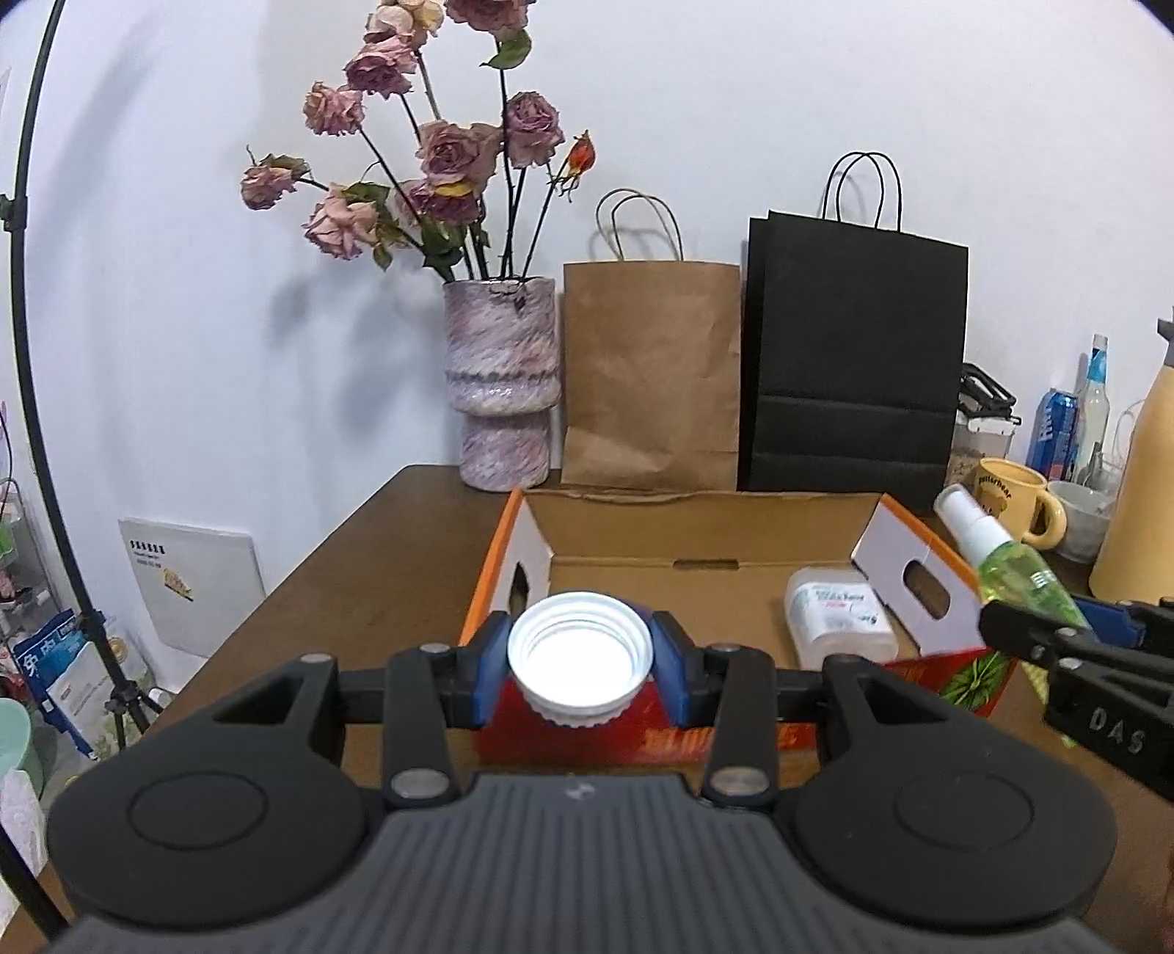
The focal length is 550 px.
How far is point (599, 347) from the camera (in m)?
0.64
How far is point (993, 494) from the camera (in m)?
0.51
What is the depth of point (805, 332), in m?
0.55
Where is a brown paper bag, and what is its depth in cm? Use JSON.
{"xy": [650, 332], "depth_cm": 61.5}
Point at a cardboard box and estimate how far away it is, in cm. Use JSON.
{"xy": [715, 561], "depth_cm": 48.9}
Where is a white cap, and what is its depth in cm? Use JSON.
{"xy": [976, 531], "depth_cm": 19.4}
